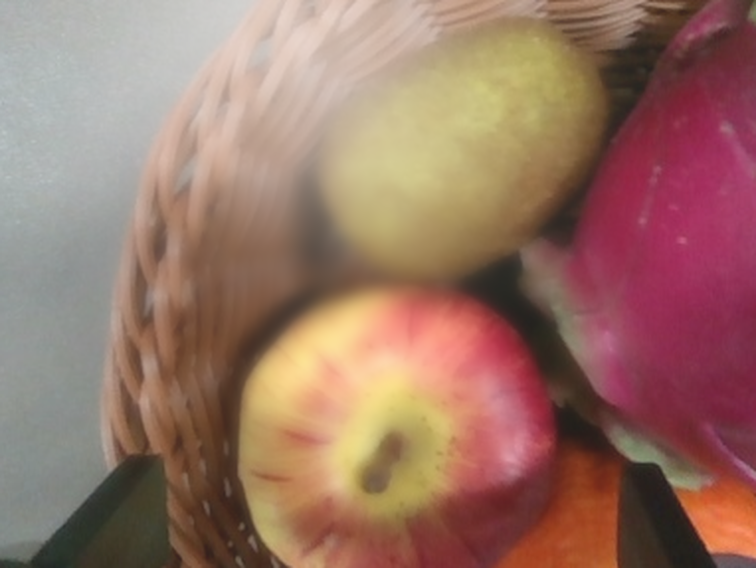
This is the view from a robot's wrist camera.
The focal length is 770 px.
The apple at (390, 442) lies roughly 1.7 cm from the fingertips.
